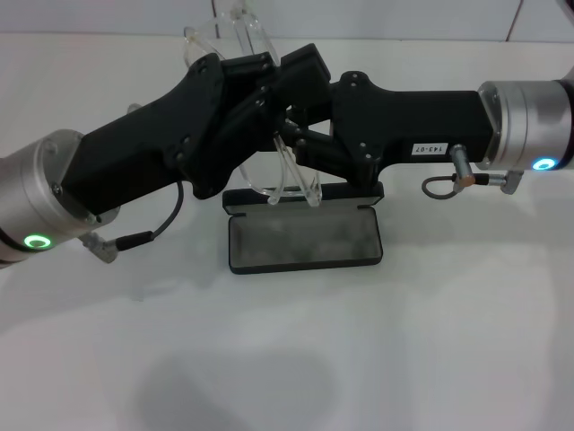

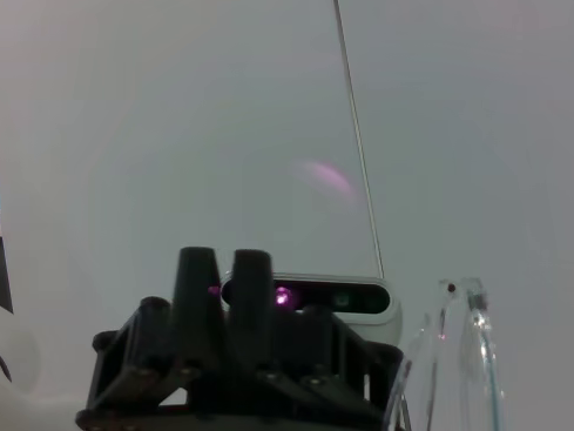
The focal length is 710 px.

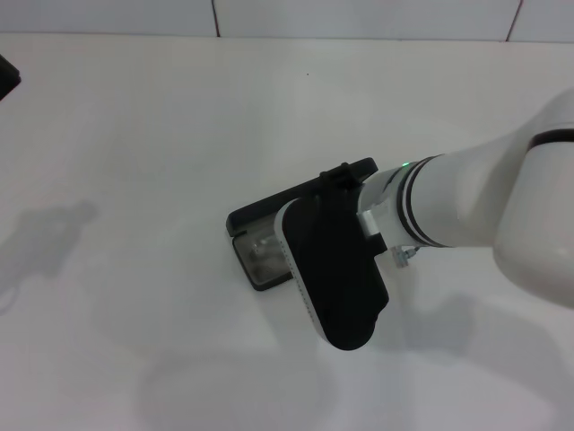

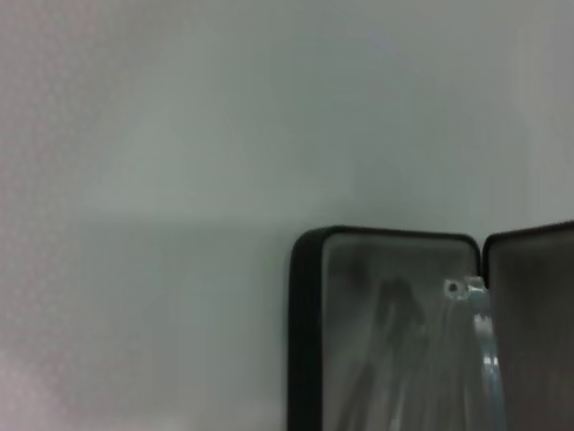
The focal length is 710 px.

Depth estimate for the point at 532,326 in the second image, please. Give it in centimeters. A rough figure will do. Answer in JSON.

{"value_cm": 69}

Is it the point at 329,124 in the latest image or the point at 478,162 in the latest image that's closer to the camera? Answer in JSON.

{"value": "point at 329,124 in the latest image"}

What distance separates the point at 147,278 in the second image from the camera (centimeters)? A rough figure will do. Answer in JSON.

{"value_cm": 74}

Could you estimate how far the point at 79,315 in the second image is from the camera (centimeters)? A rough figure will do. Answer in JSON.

{"value_cm": 75}

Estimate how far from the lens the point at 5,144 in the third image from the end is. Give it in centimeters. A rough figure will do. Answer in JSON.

{"value_cm": 77}

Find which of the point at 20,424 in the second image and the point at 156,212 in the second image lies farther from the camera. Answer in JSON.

{"value": "point at 156,212 in the second image"}

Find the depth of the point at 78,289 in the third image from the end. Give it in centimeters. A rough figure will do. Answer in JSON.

{"value_cm": 75}

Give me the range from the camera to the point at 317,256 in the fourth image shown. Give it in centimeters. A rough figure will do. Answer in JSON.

{"value_cm": 20}

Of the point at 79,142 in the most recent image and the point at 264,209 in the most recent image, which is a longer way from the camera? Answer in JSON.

{"value": "point at 264,209 in the most recent image"}

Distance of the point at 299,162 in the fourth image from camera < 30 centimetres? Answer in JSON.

{"value": true}

